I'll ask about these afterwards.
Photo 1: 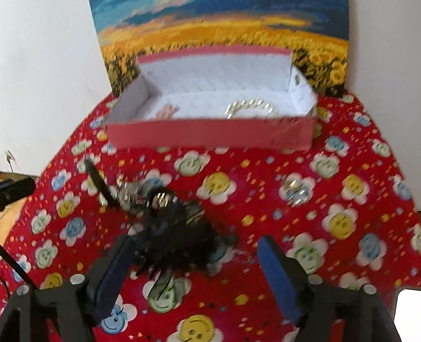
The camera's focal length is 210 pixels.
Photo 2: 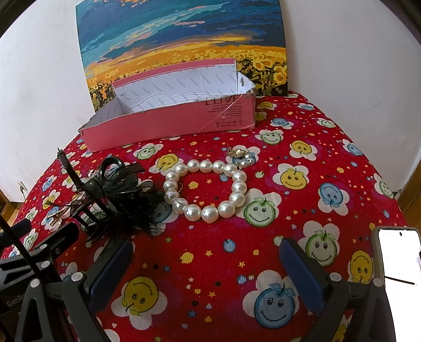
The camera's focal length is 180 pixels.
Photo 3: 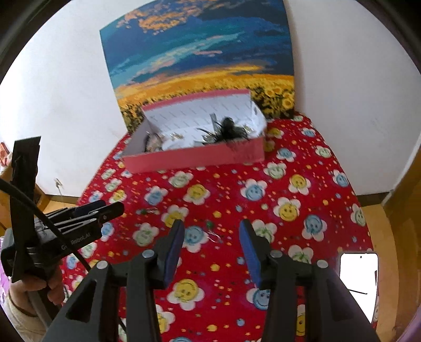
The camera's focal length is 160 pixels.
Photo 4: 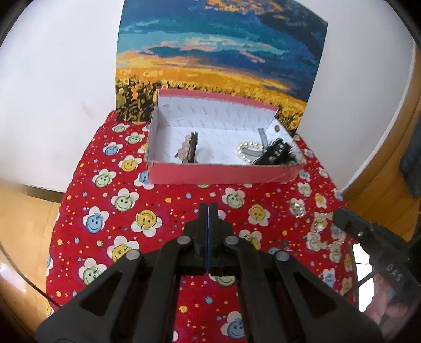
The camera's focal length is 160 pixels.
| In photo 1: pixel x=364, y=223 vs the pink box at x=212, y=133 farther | the pink box at x=212, y=133 |
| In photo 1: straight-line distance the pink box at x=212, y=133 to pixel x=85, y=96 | 0.485 m |
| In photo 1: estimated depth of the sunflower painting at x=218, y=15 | 0.288 m |
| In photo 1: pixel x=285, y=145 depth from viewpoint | 0.241 m |
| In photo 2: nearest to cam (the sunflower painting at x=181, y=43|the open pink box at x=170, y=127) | the open pink box |
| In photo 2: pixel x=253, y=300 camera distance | 0.082 m |
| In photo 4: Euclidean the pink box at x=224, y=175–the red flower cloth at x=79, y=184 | 0.233 m |
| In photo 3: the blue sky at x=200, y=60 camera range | 0.300 m |
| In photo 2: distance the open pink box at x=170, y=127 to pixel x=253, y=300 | 0.218 m |
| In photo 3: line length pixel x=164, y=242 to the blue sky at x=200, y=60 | 0.385 m |
